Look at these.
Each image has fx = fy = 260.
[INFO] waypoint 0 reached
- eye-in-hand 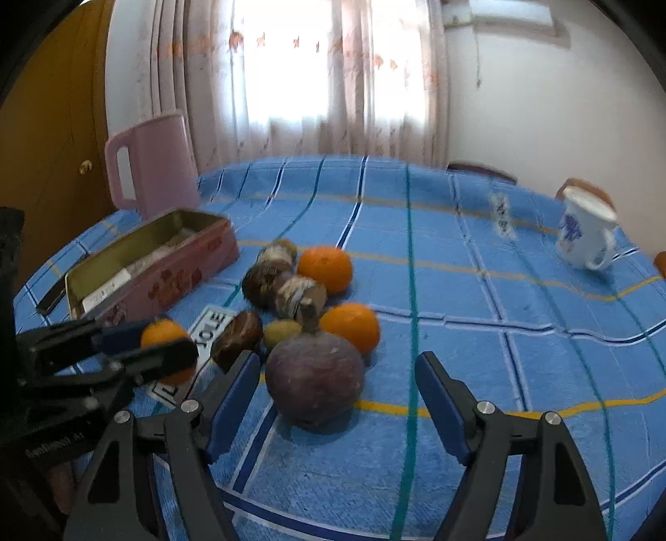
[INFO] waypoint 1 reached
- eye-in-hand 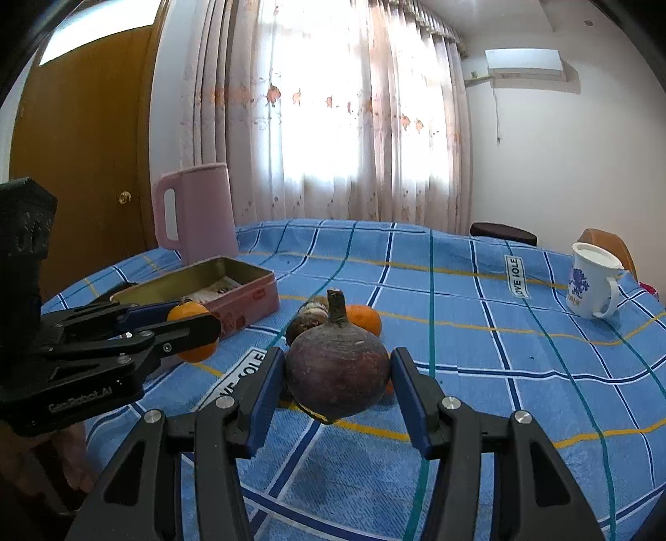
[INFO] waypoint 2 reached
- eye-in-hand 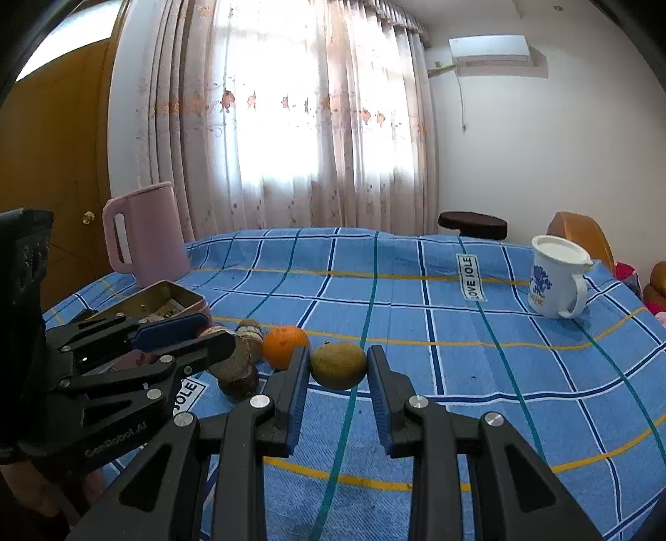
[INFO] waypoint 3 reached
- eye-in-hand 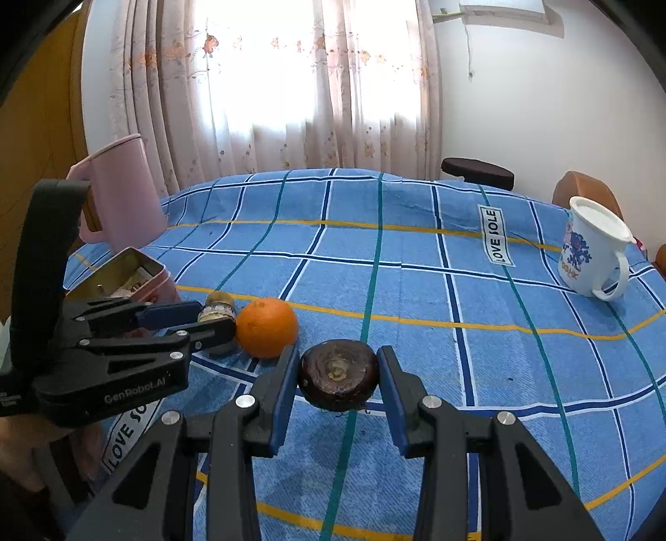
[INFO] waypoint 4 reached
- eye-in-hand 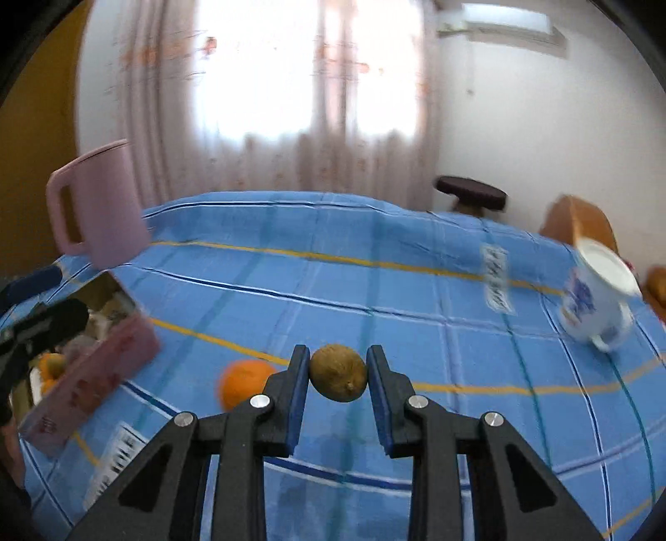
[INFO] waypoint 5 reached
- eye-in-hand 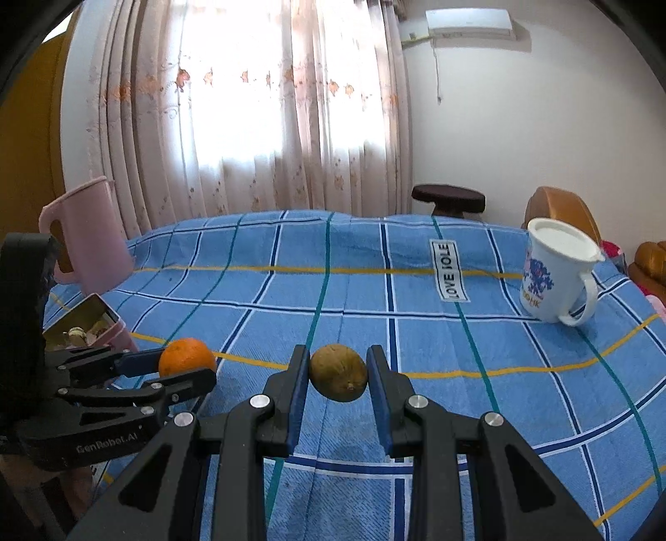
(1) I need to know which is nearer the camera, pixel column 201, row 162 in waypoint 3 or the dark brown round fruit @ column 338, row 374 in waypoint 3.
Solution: dark brown round fruit @ column 338, row 374 in waypoint 3
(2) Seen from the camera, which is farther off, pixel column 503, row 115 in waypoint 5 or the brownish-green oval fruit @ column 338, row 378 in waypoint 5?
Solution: pixel column 503, row 115 in waypoint 5
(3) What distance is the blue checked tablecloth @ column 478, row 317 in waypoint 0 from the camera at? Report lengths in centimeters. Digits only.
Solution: 18.4
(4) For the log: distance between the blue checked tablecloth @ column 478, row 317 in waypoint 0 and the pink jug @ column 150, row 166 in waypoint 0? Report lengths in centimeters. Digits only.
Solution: 55.1
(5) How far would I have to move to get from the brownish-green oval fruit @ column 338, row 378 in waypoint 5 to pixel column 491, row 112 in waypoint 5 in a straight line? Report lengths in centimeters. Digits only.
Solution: 248.7
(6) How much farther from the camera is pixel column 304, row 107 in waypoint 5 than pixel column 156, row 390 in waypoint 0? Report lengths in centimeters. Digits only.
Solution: 104.0
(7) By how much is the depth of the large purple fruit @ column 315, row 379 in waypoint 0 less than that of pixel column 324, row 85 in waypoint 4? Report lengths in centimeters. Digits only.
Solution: 90.6
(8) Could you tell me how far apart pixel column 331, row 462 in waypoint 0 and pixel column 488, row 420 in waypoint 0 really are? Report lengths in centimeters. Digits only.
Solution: 8.2
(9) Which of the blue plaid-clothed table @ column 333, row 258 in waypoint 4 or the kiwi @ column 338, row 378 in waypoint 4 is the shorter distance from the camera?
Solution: kiwi
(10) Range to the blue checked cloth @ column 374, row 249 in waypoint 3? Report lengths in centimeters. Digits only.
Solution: 29.0
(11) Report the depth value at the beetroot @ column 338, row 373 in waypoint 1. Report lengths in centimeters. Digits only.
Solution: 10.0
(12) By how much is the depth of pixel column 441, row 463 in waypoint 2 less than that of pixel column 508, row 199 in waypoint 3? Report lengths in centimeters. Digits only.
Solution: 23.8
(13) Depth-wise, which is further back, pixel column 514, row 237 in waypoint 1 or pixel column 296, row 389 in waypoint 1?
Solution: pixel column 514, row 237 in waypoint 1
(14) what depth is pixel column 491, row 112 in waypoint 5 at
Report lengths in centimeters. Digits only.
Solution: 150.4
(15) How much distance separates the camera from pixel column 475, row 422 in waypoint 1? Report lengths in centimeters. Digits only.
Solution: 6.3
